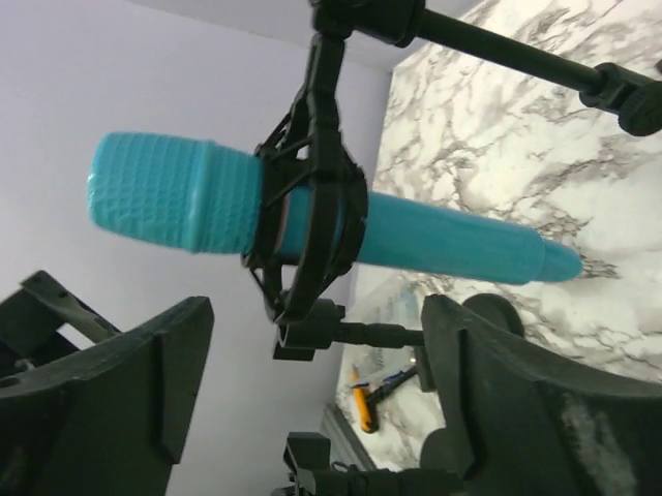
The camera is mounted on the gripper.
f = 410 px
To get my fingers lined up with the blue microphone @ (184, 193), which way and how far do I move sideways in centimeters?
left by 4.5 cm
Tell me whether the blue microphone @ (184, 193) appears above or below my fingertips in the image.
above
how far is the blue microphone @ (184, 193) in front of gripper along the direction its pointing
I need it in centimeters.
around 2.4 cm
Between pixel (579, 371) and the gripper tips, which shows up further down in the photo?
pixel (579, 371)
